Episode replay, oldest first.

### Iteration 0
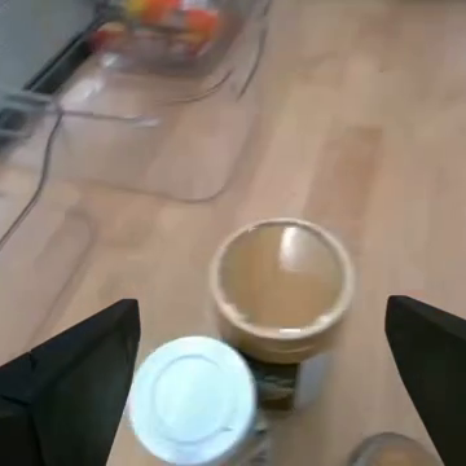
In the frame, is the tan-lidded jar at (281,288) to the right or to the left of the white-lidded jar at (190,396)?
right
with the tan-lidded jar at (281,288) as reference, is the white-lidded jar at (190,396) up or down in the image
down

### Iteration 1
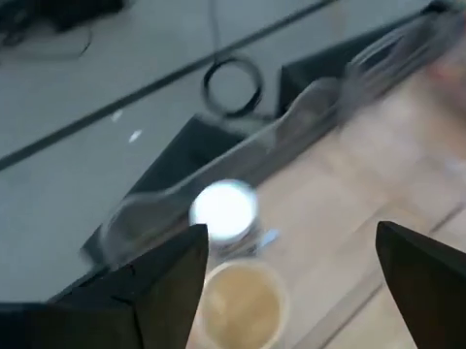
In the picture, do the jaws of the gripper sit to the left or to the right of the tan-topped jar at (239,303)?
right
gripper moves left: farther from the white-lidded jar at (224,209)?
nope
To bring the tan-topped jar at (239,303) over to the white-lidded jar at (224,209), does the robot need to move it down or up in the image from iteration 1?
up
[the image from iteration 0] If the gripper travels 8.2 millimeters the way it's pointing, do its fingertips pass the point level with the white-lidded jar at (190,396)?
nope
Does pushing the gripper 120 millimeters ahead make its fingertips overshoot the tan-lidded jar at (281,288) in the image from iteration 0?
yep
